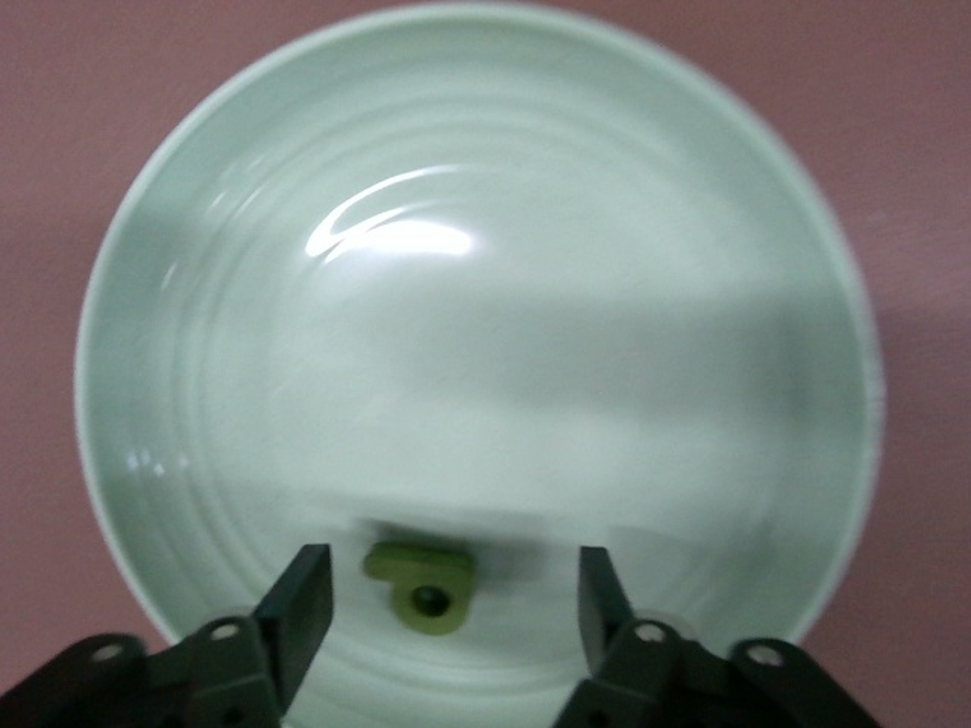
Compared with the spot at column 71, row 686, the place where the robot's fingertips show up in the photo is higher.
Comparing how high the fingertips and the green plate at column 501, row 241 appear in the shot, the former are lower.
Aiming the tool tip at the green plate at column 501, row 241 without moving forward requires 1.3 centimetres to the right and 9.7 centimetres up.
